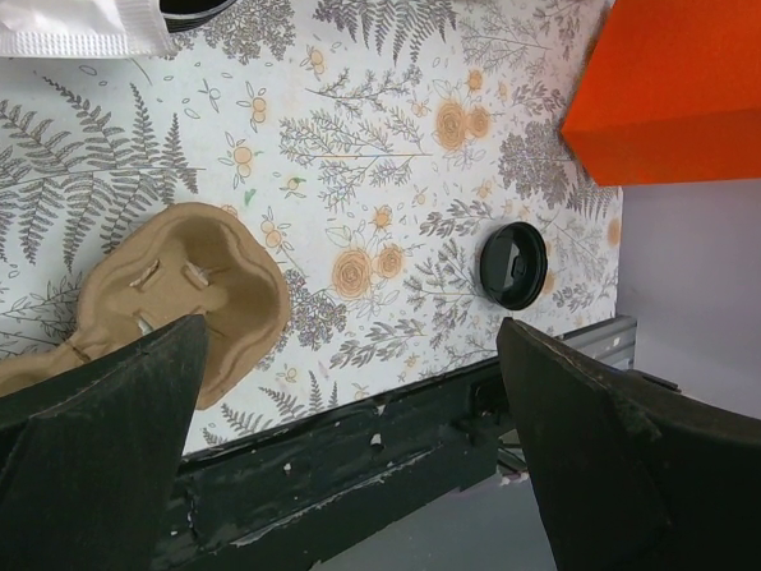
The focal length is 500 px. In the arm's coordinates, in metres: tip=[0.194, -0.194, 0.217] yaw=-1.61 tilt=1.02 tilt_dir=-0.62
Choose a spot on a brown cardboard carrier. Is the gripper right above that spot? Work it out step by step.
Brown cardboard carrier: pixel (193, 261)
Spot straight below the gripper: (135, 278)
Error right in the picture ≈ 0.035 m
Error up in the picture ≈ 0.008 m
Picture right, in the arm's axes = (cos(yaw), sin(yaw)) = (cos(-1.61), sin(-1.61)) = (-0.039, -0.999)
Picture up, in the arm's axes = (-sin(yaw), cos(yaw)) = (0.999, -0.039)
Move = error right × picture right + error up × picture up = 0.035 × (-0.039, -0.999) + 0.008 × (0.999, -0.039) = (0.007, -0.035) m
Target = tip + move = (0.194, -0.194) + (0.007, -0.035) = (0.201, -0.229) m
Length of the move = √(0.007² + (-0.035)²) = 0.036 m
Lined up (within 0.02 m)? 0.036 ≥ 0.02, so no
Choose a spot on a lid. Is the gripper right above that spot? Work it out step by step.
Lid: pixel (513, 257)
Spot straight below the gripper: (135, 278)
Error right in the picture ≈ 0.377 m
Error up in the picture ≈ -0.002 m
Picture right, in the arm's axes = (cos(yaw), sin(yaw)) = (cos(-1.61), sin(-1.61)) = (-0.039, -0.999)
Picture up, in the arm's axes = (-sin(yaw), cos(yaw)) = (0.999, -0.039)
Move = error right × picture right + error up × picture up = 0.377 × (-0.039, -0.999) + (-0.002) × (0.999, -0.039) = (-0.017, -0.377) m
Target = tip + move = (0.194, -0.194) + (-0.017, -0.377) = (0.177, -0.571) m
Length of the move = √((-0.017)² + (-0.377)²) = 0.377 m
Lined up (within 0.02 m)? 0.377 ≥ 0.02, so no
